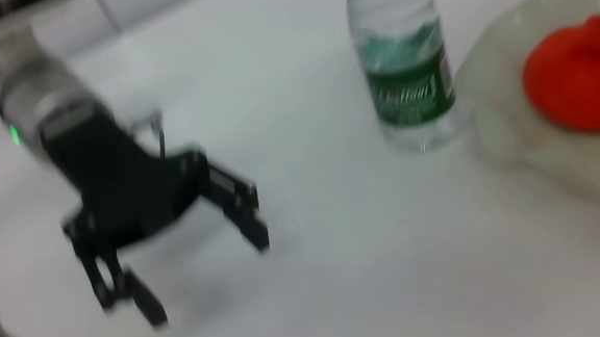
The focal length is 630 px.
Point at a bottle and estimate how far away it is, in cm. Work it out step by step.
Pixel: (393, 15)
Edge pixels: (354, 44), (438, 16)
Span in pixels = sqrt((438 - 354)^2 + (44 - 16)^2) = 89 px
Actual span: about 5.8 cm
Depth = focal length * actual span / span in pixels = 630 * 5.8 / 89 = 41.1 cm
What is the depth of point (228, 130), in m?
0.583
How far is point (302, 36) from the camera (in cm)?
66.6
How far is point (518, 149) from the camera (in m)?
0.430
